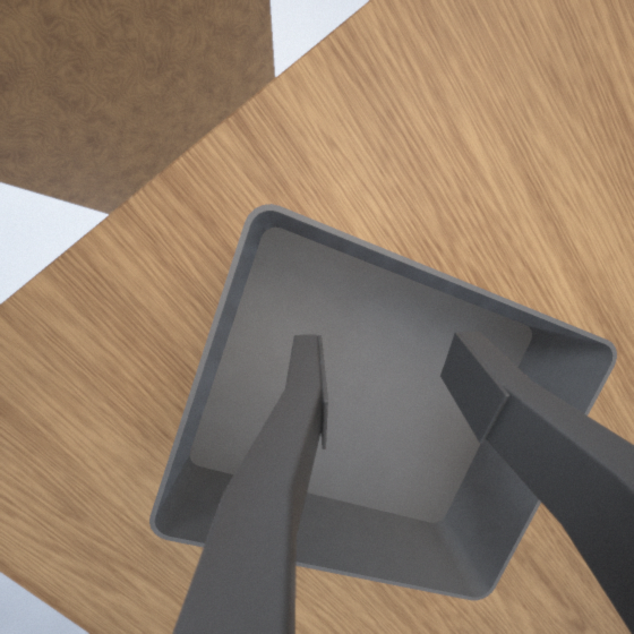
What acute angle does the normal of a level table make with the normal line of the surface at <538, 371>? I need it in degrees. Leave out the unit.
90
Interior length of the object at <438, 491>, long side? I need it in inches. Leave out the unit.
7.8
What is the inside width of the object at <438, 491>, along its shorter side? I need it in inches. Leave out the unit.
6.6
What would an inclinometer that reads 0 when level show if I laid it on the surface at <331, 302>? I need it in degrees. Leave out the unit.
0
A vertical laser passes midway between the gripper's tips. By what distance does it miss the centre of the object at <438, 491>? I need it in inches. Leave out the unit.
2.1
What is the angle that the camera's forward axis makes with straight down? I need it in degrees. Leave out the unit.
12
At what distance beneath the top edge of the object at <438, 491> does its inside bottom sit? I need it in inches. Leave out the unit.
2.0
